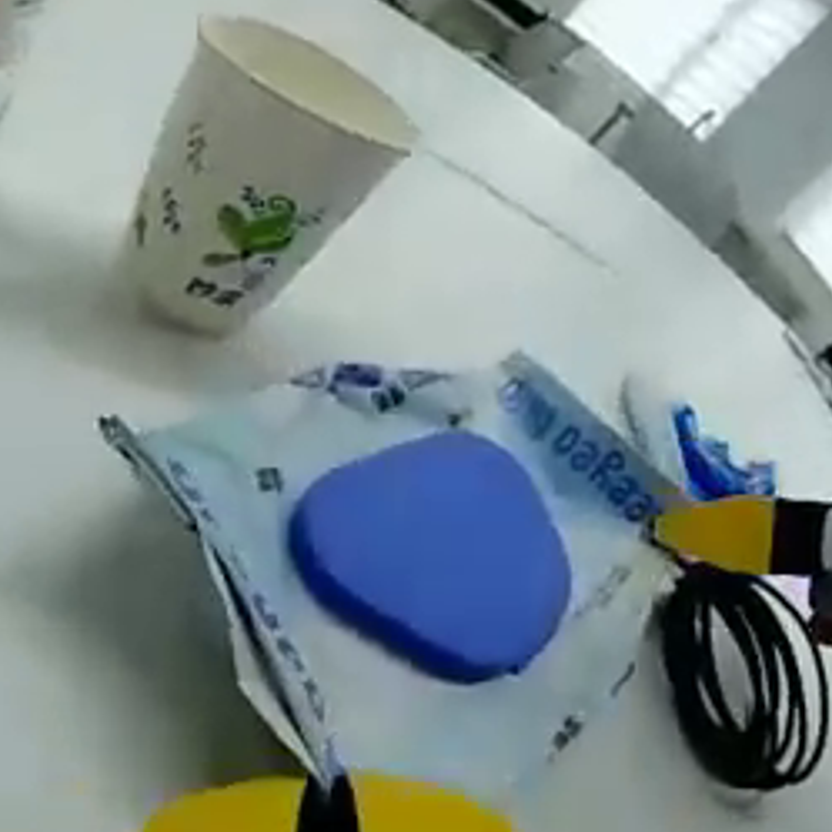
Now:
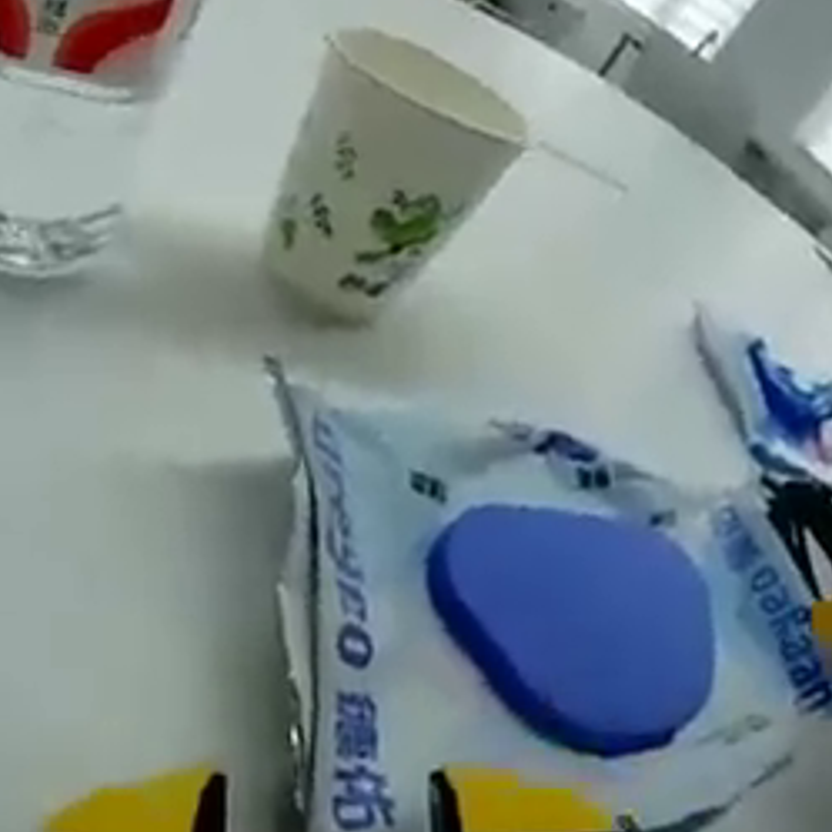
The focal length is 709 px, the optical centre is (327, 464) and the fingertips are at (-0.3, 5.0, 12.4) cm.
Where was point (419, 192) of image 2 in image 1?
[271, 190]
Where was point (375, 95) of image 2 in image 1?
[236, 83]
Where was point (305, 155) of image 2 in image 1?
[164, 146]
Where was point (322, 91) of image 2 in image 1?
[187, 79]
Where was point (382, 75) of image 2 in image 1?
[243, 61]
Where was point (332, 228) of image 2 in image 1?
[180, 225]
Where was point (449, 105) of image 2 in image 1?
[316, 99]
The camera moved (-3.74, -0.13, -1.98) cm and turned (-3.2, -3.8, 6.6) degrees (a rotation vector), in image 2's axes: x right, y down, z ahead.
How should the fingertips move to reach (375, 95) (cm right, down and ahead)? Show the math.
In image 1: (236, 83)
Lens distortion: too large to triangulate
Depth ≈ 16.9 cm
Right of the camera ≈ 1.3 cm
Down from the camera ≈ -9.8 cm
Offset = (right, down, depth) - fingertips = (1.3, -9.8, 16.9) - (-0.3, 5.0, 12.4) = (1.6, -14.8, 4.5) cm
Between the fingers? no
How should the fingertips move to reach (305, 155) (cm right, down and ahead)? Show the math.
In image 1: (164, 146)
Lens distortion: too large to triangulate
Depth ≈ 19.6 cm
Right of the camera ≈ -0.7 cm
Down from the camera ≈ -9.2 cm
Offset = (right, down, depth) - fingertips = (-0.7, -9.2, 19.6) - (-0.3, 5.0, 12.4) = (-0.4, -14.2, 7.2) cm
Between the fingers? no
